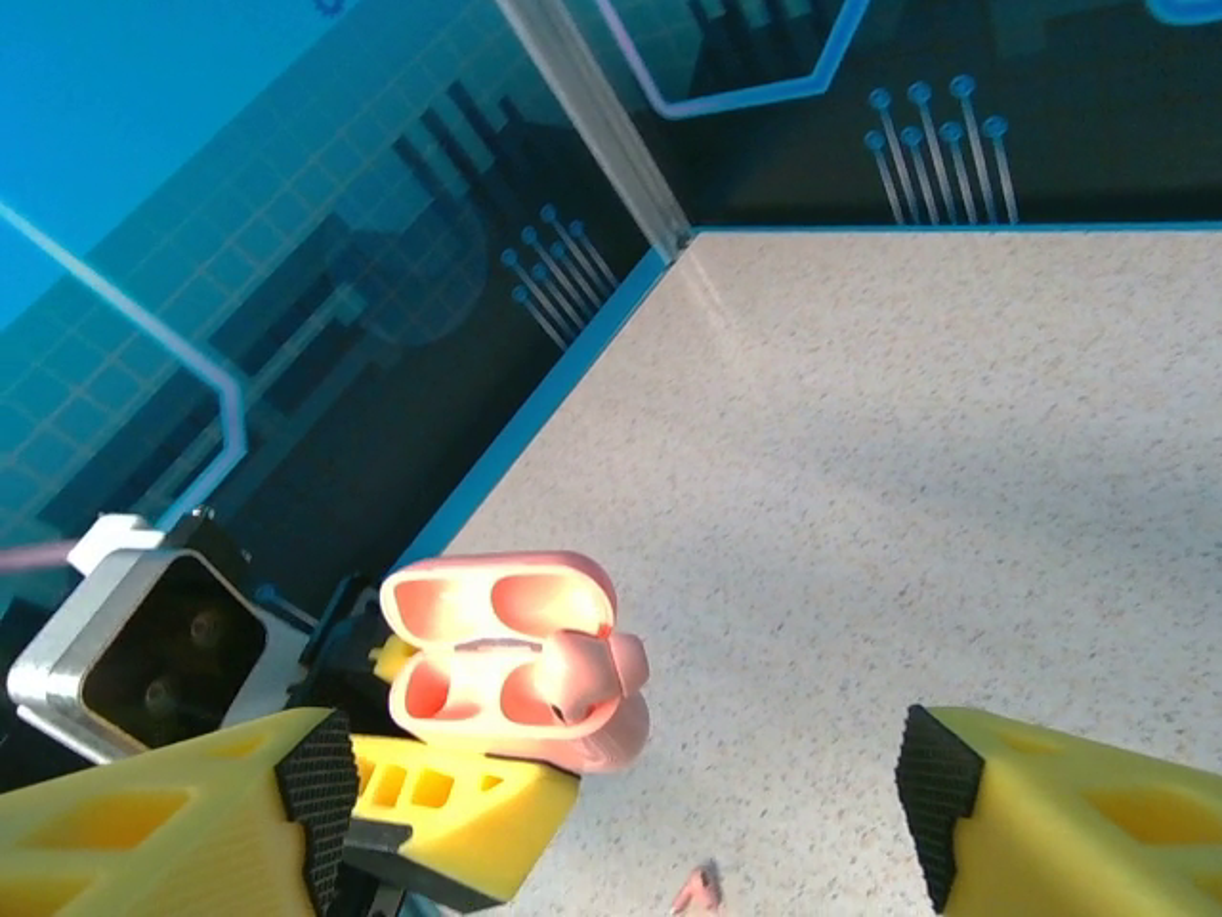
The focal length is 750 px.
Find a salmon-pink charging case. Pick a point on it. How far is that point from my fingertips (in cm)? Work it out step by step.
Where the fingertips would meet: at (624, 744), depth ≈ 9.3 cm
Salmon-pink charging case: at (524, 669), depth ≈ 17.1 cm
Ahead = object depth - fingertip depth = 17.1 - 9.3 = 7.8 cm
Right of the fingertips ≈ -2.2 cm
Down from the fingertips ≈ 1.2 cm
Straight-line distance = √(ahead² + right² + down²) = √(7.8² + (-2.2)² + 1.2²) = 8.2 cm
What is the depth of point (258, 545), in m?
0.76
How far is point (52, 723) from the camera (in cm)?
16.3
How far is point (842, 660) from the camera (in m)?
0.49
